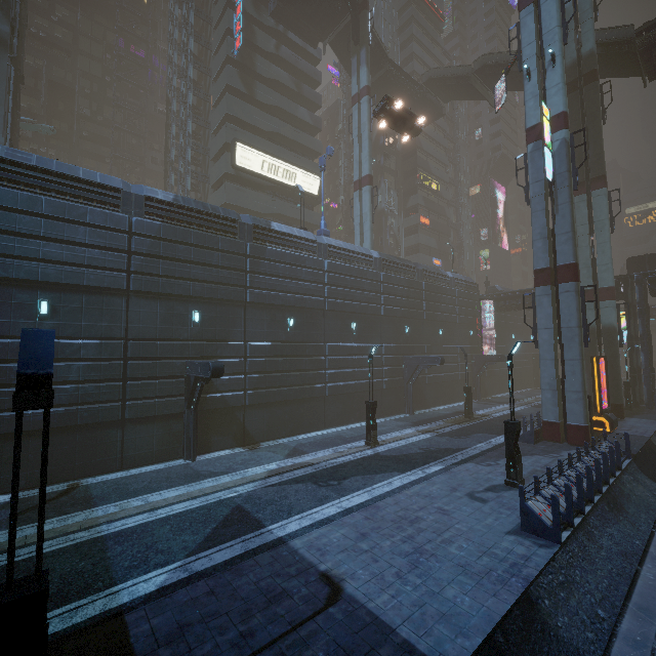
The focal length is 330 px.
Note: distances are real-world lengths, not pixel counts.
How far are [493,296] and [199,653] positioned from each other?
1710 inches

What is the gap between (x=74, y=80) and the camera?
46906 mm

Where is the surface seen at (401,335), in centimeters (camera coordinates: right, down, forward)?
(642, 67, 2873)

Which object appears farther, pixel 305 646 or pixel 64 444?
pixel 64 444

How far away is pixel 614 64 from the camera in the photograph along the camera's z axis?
2880 cm

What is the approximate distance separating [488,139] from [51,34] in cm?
7540

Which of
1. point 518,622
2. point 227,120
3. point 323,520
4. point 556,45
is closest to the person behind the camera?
point 518,622

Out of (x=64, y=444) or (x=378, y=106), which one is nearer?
(x=64, y=444)

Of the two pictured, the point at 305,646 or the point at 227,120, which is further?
the point at 227,120

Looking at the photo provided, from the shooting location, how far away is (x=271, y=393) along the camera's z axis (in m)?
19.9

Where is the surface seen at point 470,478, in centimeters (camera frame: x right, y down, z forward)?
(598, 628, 1371)

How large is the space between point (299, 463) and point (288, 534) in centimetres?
607

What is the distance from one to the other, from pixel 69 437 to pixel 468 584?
51.2 feet

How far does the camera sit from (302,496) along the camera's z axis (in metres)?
12.1

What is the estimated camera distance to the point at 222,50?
109 feet

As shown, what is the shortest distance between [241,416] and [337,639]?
13.8 metres

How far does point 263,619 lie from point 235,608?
0.72 metres

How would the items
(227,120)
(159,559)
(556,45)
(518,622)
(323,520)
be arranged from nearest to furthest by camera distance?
(518,622) → (159,559) → (323,520) → (556,45) → (227,120)

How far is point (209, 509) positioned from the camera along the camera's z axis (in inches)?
439

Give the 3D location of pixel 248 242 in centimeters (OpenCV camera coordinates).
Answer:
(-486, -524, 2008)

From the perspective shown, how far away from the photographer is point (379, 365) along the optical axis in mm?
26375

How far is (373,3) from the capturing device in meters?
48.8

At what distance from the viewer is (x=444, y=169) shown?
5453 centimetres
